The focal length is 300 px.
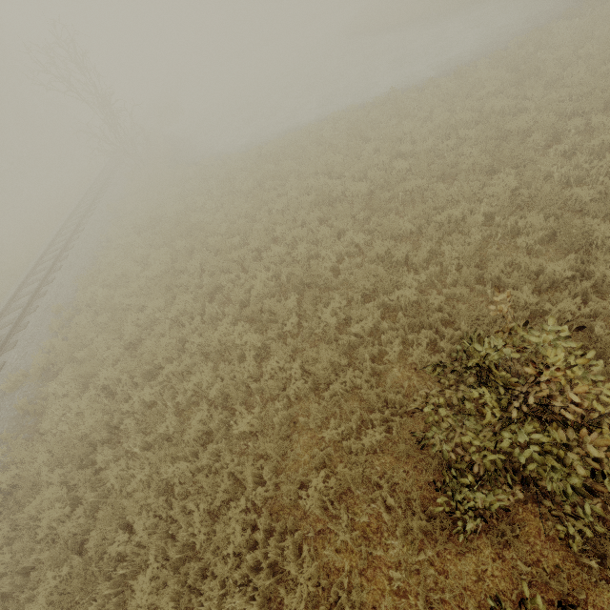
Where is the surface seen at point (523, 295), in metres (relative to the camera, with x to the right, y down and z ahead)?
(3.78, -0.16, 5.28)

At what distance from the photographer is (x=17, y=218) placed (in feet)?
94.5

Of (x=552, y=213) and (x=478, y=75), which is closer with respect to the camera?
(x=552, y=213)

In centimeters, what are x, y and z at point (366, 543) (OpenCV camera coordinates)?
(86, 335, 428)

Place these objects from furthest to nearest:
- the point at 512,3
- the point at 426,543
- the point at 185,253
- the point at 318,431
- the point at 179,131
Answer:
1. the point at 179,131
2. the point at 512,3
3. the point at 185,253
4. the point at 318,431
5. the point at 426,543

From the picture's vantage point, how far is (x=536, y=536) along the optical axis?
3.74 metres

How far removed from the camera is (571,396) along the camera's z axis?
2.59 meters

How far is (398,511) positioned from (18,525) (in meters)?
8.12

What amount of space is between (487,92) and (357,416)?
12.9 metres

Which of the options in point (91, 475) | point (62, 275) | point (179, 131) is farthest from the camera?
point (179, 131)

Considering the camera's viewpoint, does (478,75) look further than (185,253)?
Yes

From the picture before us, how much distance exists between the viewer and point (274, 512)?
4.97m

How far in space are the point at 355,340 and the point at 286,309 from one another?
6.42ft

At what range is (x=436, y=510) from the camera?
11.6 feet

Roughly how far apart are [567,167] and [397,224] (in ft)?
13.0

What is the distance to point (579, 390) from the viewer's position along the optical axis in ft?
8.37

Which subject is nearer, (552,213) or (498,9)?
(552,213)

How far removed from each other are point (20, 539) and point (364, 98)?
21.3 m

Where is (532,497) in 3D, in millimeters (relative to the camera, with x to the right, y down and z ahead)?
(2967, 2506, 3980)

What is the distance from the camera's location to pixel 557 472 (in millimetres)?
2596

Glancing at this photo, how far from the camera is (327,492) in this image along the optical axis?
4.71 meters

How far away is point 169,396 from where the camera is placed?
731 cm

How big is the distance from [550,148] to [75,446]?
14220mm
